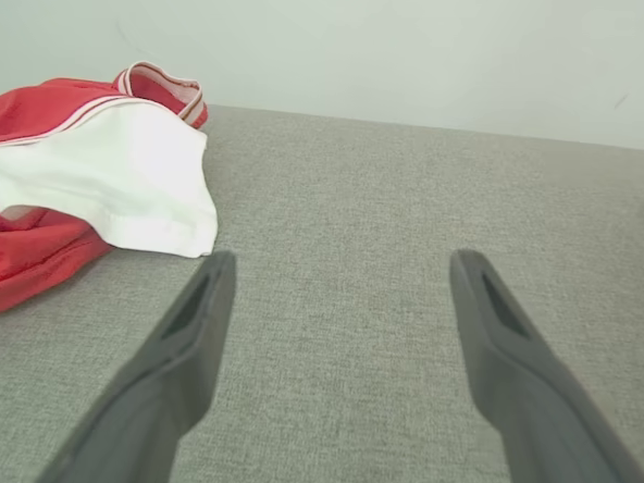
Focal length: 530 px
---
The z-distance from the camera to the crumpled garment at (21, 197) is 0.24 metres.
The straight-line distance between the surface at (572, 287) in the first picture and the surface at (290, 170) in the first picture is 0.19 metres.
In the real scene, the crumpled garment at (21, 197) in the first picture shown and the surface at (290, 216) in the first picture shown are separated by 0.14 metres, point to point.
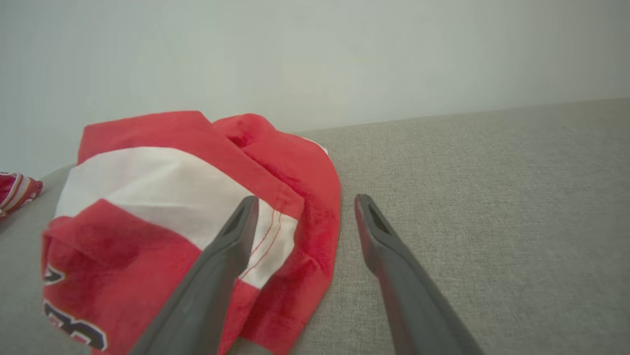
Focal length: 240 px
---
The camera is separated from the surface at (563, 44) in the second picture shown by 0.33 metres.
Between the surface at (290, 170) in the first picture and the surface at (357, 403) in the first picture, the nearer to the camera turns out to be the surface at (357, 403) in the first picture.
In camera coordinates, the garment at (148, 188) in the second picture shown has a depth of 0.10 metres.
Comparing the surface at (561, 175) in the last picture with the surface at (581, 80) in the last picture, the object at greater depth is the surface at (581, 80) in the last picture.
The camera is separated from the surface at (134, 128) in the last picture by 0.12 metres.
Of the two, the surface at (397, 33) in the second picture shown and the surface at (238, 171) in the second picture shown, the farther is the surface at (397, 33) in the second picture shown.
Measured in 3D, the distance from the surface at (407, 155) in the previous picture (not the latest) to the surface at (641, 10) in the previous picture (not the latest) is 0.37 metres.
